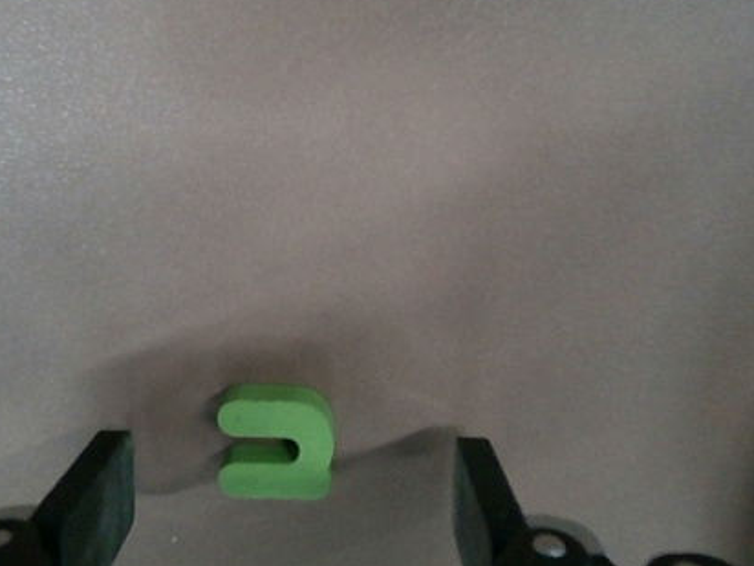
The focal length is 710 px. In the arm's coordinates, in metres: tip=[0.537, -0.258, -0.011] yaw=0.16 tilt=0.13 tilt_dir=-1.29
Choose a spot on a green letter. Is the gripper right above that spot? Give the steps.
Green letter: pixel (279, 440)
Where the gripper would land: (292, 483)
Error right in the image ≈ -0.002 m
Error up in the image ≈ 0.014 m
Image right, in the arm's axes = (cos(yaw), sin(yaw)) = (cos(0.16), sin(0.16)) = (0.987, 0.159)
Image up, in the arm's axes = (-sin(yaw), cos(yaw)) = (-0.159, 0.987)
Move = error right × image right + error up × image up = -0.002 × (0.987, 0.159) + 0.014 × (-0.159, 0.987) = (-0.004, 0.013) m
Goal = tip + move = (0.537, -0.258) + (-0.004, 0.013) = (0.533, -0.245) m
Length of the move = √((-0.004)² + 0.013²) = 0.014 m
Lined up (within 0.02 m)? 0.014 < 0.02, so yes
